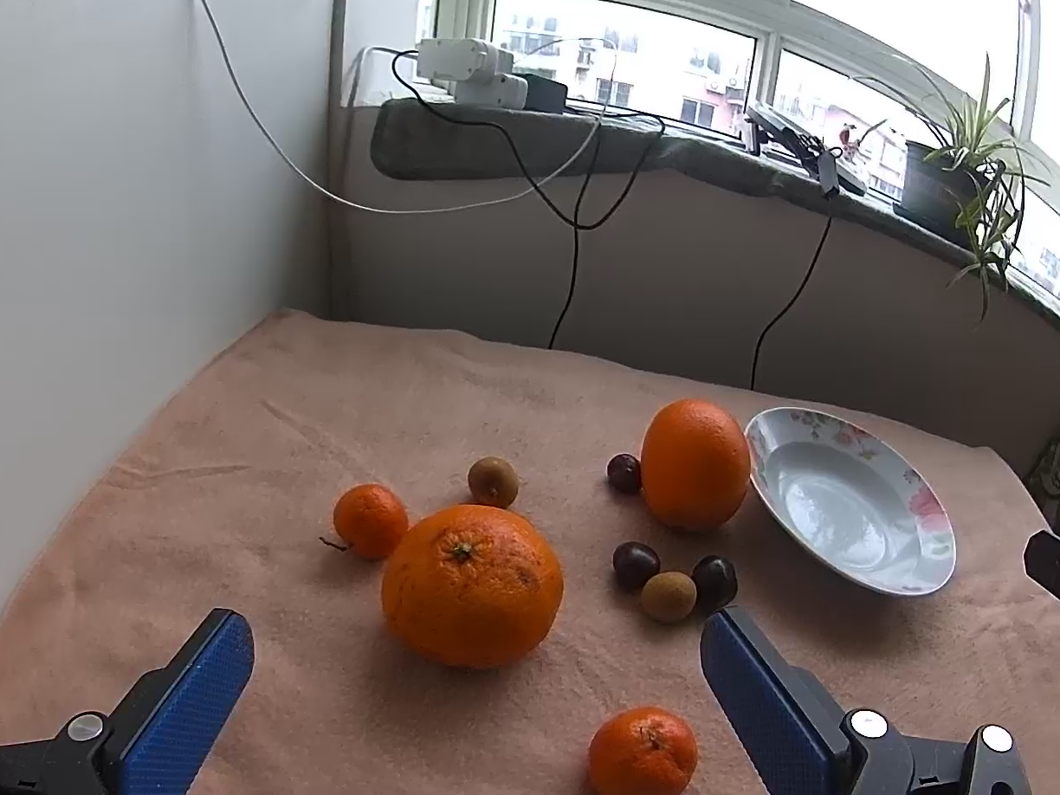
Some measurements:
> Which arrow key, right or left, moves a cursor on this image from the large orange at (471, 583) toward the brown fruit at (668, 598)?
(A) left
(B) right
(B)
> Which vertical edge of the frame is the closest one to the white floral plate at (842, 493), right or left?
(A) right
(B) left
(A)
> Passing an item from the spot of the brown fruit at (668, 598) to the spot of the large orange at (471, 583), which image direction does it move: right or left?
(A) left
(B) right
(A)
